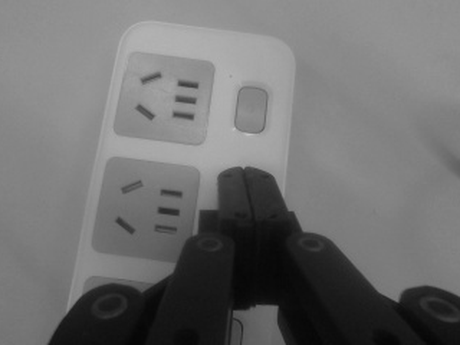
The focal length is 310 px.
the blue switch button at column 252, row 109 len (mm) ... 19
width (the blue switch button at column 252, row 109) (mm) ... 12
